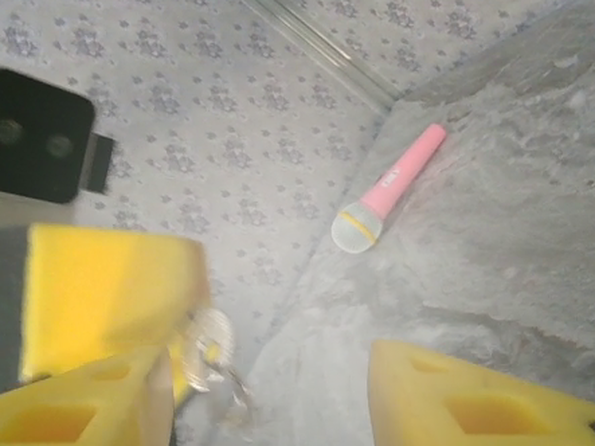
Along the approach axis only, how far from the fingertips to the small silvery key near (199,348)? 2.2 cm
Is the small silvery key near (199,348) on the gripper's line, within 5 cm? Yes
